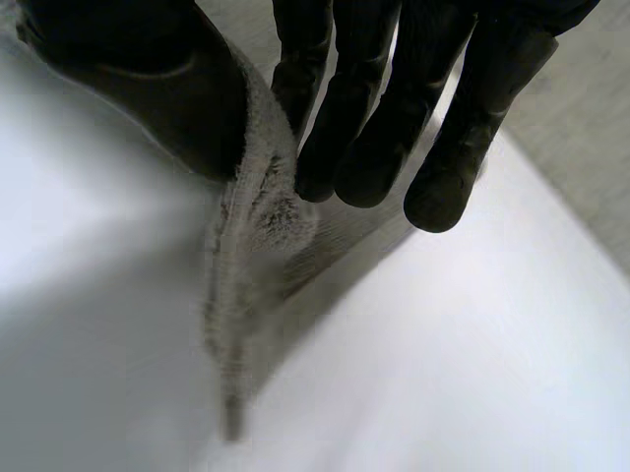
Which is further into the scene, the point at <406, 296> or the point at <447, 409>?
The point at <406, 296>
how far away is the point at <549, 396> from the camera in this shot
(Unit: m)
Approx. 0.268 meters
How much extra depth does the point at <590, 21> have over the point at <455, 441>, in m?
Approx. 0.257 meters
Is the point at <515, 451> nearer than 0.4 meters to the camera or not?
Yes
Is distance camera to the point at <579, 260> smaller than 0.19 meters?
No
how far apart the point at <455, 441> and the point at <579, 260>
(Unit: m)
Approx. 0.347 meters
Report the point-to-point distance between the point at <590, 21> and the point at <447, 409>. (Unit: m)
Approx. 0.503 meters
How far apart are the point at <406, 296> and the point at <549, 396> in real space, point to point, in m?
Approx. 0.130 meters
